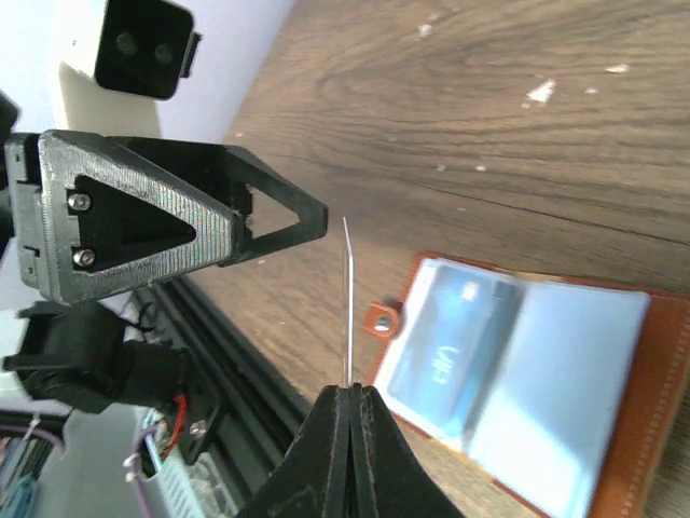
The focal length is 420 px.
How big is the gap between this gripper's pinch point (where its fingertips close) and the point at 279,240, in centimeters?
12.4

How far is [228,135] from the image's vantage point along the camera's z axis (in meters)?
0.64

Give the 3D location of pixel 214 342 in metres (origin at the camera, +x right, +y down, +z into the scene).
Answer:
(-0.136, 0.089, 0.444)

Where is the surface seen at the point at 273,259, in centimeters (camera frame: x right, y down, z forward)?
(-6.9, 0.1, 42.0)

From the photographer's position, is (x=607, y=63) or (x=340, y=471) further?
(x=607, y=63)

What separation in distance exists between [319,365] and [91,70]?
233 mm

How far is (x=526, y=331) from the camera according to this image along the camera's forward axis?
20.8cm

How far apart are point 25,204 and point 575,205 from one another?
257 mm

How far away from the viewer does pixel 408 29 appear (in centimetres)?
40.0

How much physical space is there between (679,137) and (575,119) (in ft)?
0.18

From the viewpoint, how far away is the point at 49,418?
66.3 centimetres

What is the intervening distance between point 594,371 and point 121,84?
0.23 m

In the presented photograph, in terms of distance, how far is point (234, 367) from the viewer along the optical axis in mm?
400

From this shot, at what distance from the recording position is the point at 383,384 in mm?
259

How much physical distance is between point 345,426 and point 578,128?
23.7 centimetres

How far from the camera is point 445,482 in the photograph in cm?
22.0

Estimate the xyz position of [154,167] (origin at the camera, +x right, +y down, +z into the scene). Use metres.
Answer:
(-0.069, -0.033, 0.152)

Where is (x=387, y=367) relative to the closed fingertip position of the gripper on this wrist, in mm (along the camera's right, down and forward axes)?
(26, 33, 167)

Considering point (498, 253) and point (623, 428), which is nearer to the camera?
point (623, 428)

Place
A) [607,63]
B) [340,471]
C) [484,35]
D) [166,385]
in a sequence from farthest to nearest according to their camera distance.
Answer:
1. [166,385]
2. [484,35]
3. [607,63]
4. [340,471]

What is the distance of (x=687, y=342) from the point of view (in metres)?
0.16

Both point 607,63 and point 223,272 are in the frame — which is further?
point 223,272

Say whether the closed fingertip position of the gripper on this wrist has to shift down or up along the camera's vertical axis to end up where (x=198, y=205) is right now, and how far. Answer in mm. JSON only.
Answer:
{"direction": "up", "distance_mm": 52}

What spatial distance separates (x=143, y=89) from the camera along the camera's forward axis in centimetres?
18.8

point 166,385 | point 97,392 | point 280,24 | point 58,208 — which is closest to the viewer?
point 58,208

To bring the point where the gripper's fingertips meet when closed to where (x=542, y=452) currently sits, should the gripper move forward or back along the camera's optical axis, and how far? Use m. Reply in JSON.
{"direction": "forward", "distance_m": 0.080}

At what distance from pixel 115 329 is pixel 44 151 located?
0.926ft
